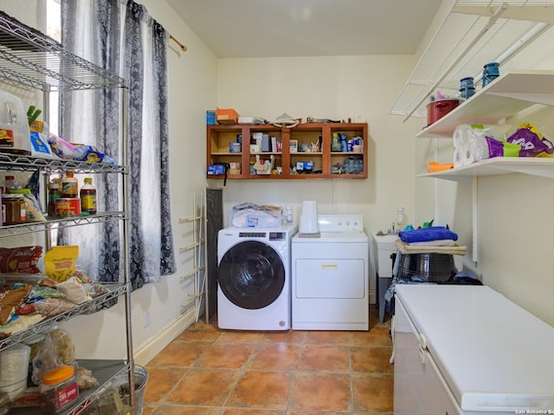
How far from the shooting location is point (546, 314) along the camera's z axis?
122 centimetres

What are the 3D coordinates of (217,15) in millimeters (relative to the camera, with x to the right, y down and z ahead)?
(-482, -1584, 2651)

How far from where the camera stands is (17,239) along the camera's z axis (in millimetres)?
1340

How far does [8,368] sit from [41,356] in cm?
10

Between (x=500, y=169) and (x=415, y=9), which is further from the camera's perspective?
(x=415, y=9)

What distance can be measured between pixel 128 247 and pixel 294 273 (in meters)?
1.56

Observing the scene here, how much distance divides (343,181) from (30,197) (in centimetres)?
278

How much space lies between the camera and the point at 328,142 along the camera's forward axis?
3121mm

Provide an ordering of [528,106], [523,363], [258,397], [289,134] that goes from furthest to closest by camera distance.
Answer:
[289,134] → [258,397] → [528,106] → [523,363]

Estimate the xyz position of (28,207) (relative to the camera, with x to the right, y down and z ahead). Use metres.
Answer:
(-0.79, 0.00, 1.05)

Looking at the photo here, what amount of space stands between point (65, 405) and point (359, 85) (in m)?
3.38

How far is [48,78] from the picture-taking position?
145 centimetres

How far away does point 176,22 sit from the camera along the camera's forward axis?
2638mm

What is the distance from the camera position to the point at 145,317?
2286mm

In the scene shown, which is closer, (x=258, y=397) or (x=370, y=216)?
(x=258, y=397)

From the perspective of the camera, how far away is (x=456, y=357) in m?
0.85

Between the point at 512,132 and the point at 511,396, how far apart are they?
1116 mm

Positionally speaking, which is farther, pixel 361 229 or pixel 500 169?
pixel 361 229

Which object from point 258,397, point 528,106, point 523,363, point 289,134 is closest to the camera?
point 523,363

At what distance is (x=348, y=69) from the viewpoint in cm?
337

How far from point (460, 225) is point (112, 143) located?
2181 millimetres

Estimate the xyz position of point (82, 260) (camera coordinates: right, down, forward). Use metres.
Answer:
(-0.97, 0.27, 1.64)

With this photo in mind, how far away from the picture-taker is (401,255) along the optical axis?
6.55ft
